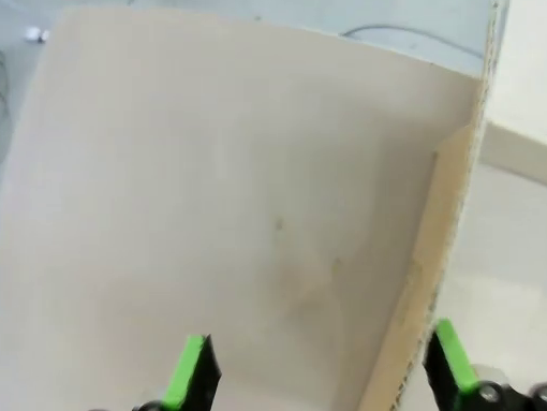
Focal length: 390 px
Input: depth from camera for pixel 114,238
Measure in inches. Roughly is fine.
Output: ~13 inches
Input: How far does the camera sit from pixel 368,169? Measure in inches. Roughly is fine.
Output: ~12 inches
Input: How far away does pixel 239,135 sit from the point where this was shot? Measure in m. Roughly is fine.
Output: ~0.32 meters
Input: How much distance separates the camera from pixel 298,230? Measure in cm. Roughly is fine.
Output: ~31 centimeters
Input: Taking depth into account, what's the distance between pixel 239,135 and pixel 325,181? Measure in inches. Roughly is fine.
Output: ~3 inches
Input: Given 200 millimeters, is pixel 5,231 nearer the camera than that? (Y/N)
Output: N
